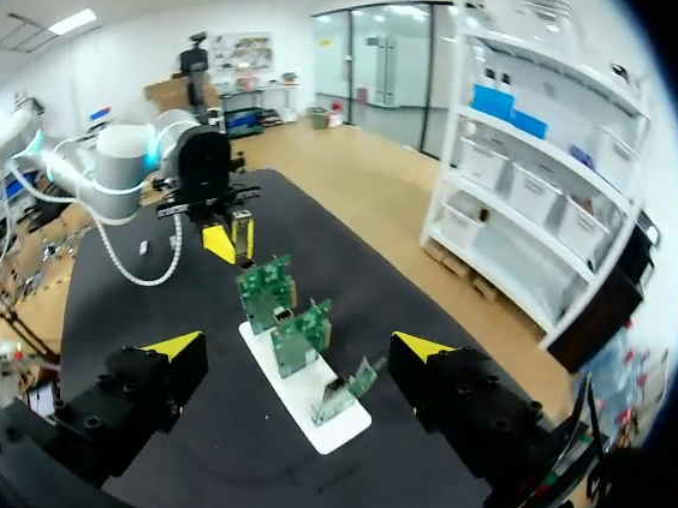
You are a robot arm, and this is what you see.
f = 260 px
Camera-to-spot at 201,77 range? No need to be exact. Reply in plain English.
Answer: The spot at 201,77 has a depth from the camera of 154 cm.
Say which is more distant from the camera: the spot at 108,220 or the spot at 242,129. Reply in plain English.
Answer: Looking at the spot at 108,220 and the spot at 242,129, the one further back is the spot at 242,129.
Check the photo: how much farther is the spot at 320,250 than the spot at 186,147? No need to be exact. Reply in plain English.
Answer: The extra depth of the spot at 320,250 over the spot at 186,147 is 28 cm.
